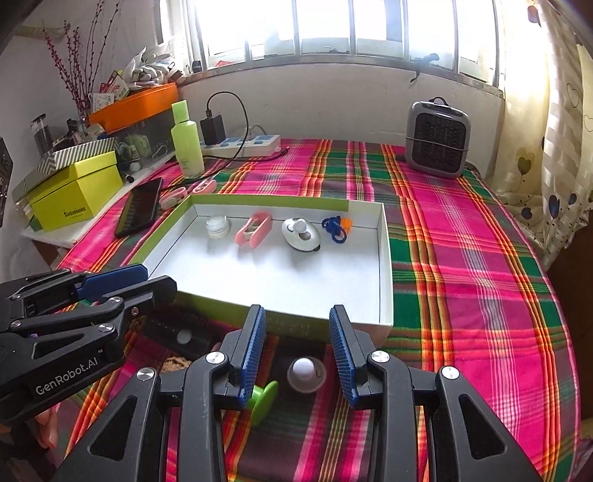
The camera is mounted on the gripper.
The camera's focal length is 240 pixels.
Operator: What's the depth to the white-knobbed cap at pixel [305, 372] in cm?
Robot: 12.5 centimeters
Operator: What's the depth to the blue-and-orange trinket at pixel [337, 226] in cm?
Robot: 23.8 centimeters
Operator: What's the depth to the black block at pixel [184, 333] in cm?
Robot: 15.5 centimeters
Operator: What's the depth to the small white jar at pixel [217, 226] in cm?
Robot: 25.9 centimeters
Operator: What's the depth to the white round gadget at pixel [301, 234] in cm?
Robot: 23.5 centimeters
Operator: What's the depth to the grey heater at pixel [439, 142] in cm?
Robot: 33.0 centimeters
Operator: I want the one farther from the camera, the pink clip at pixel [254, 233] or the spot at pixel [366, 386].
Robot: The pink clip at pixel [254, 233]
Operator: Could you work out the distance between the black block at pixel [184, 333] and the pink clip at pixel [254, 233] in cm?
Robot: 12.4 centimeters
